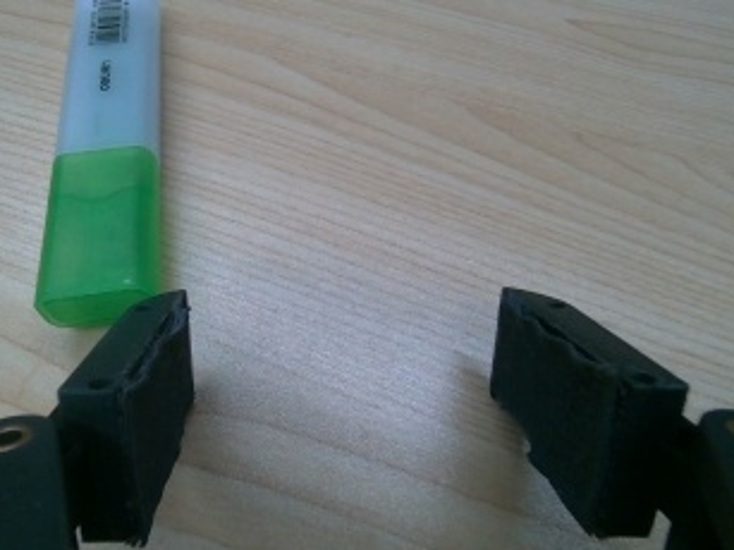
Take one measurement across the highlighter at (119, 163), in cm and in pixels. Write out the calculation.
Real size ≈ 2.4 cm
Edge pixels: (53, 163), (158, 163)
Apparent size = 158 - 53 = 105 px
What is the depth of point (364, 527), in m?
0.095
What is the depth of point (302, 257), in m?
0.125
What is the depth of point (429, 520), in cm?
9.5
